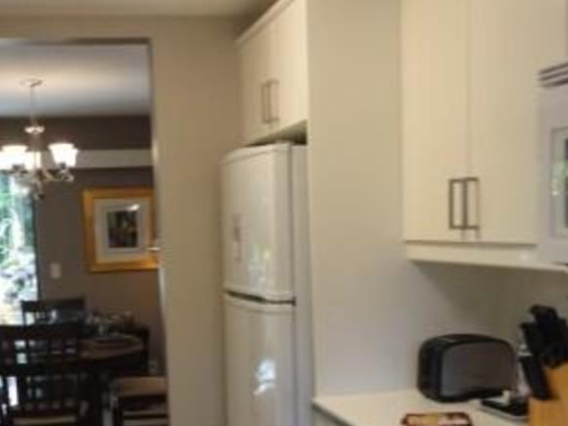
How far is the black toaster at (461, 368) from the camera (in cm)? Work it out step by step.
Opposite edges: (416, 368), (517, 368)
Actual span ~ 30.4 cm
Span in pixels = 517 - 416 = 101 px
Focal length ~ 920 px
Depth = focal length * actual span / span in pixels = 920 * 30.4 / 101 = 276.9 cm
